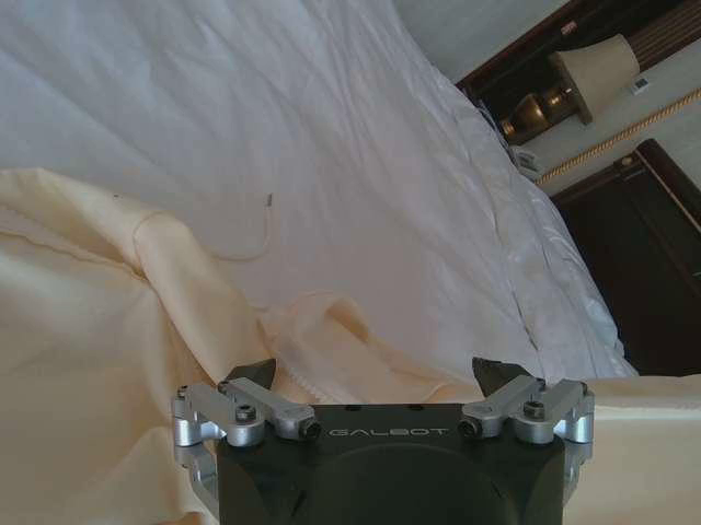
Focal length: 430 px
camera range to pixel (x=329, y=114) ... 0.54 metres
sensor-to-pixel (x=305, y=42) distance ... 0.56 metres
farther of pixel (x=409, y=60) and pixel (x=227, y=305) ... pixel (x=409, y=60)
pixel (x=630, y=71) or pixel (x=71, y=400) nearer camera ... pixel (x=71, y=400)
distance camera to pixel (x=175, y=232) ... 0.21 metres
